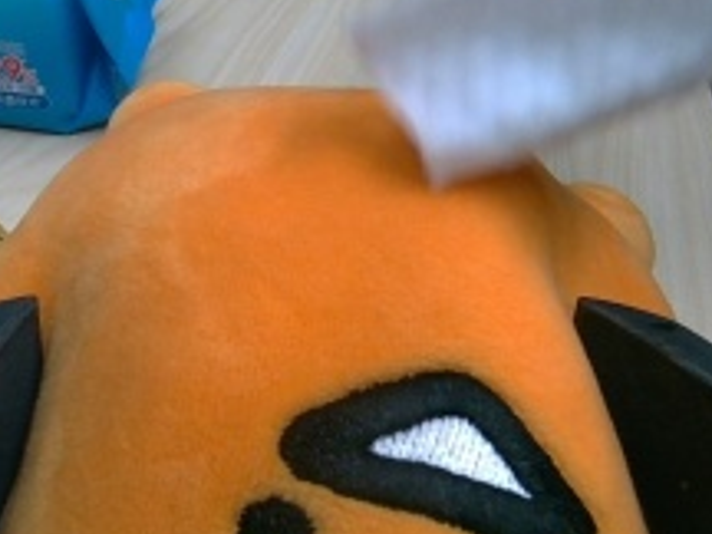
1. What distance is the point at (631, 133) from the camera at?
Around 34.3cm.
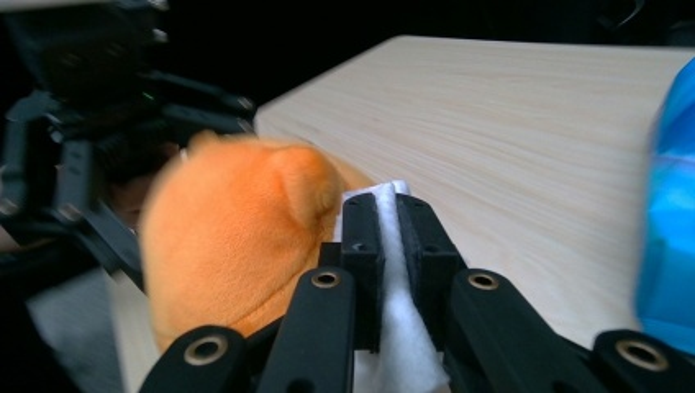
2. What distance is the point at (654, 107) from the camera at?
Around 32.1cm.
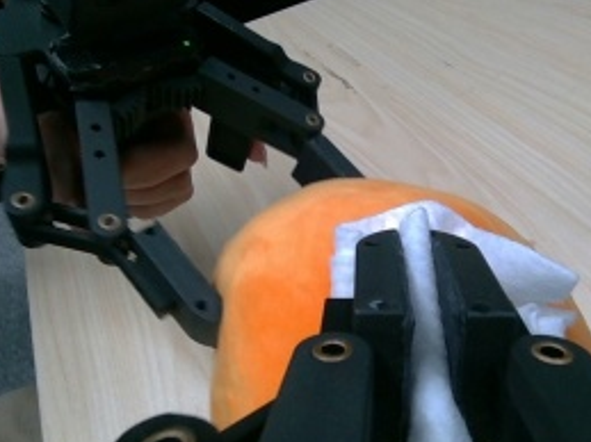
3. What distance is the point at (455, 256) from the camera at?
Around 9.1cm.
